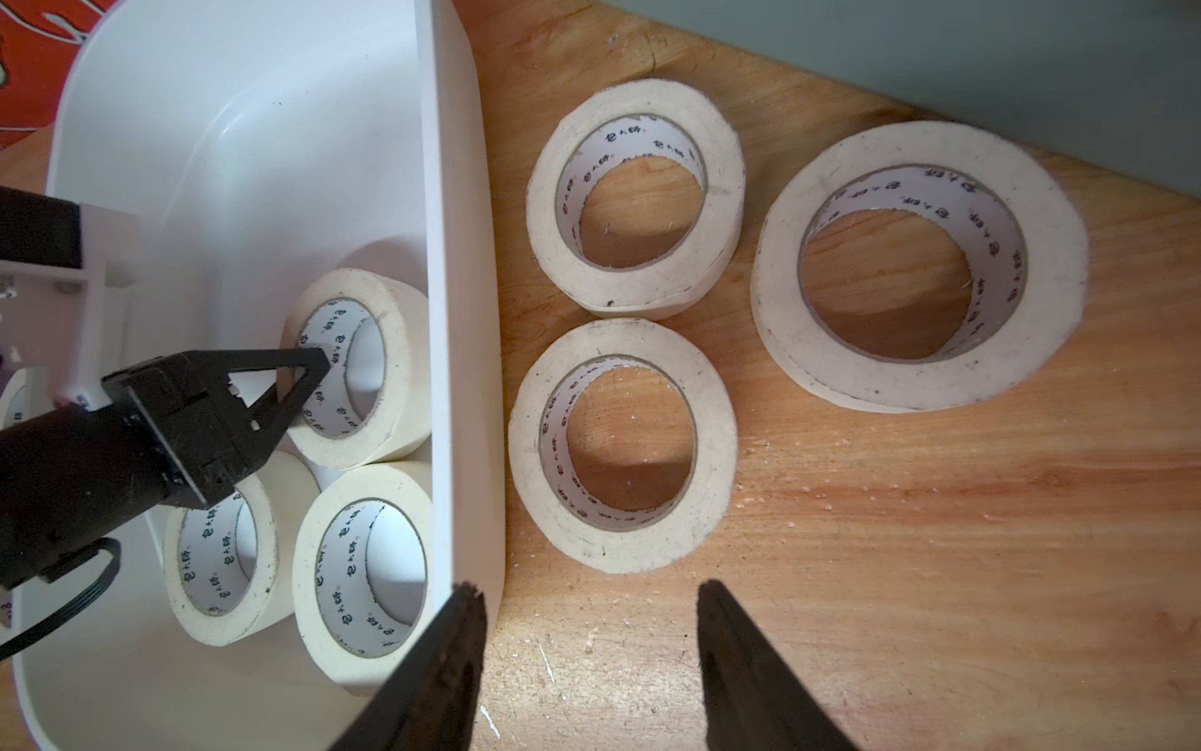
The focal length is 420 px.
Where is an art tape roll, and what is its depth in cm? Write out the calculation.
Location: (644, 118)
Endpoints: (625, 315), (645, 80)
Size in the image = √((645 - 625)² + (315 - 80)²) = 236 px
Physical size ≈ 11.8 cm
Depth = focal length · physical size / size in the image = 420 · 11.8 / 236 = 21.0 cm
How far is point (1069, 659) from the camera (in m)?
0.175
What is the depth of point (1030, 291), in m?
0.163
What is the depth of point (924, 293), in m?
0.206
